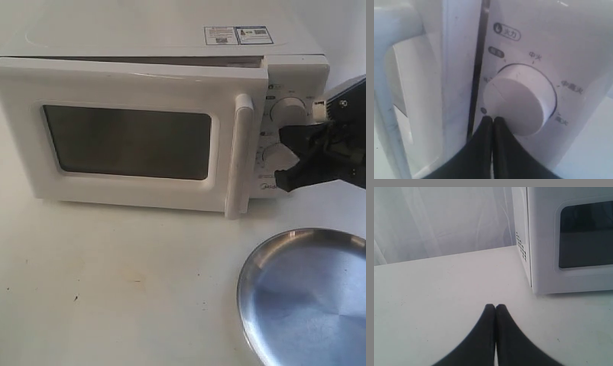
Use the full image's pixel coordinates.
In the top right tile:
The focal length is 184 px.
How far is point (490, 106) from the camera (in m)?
0.115
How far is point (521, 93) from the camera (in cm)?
9.9
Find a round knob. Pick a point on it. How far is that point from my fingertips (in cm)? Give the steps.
Where the fingertips would meet: at (492, 130), depth ≈ 12.0 cm
Round knob: at (519, 106), depth ≈ 10.3 cm
Ahead = object depth − fingertip depth = 10.3 − 12.0 = -1.7 cm
Right of the fingertips ≈ 1.5 cm
Down from the fingertips ≈ -1.8 cm
Total distance = √(ahead² + right² + down²) = √((-1.7)² + 1.5² + (-1.8)²) = 2.9 cm
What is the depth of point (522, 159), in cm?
7.1
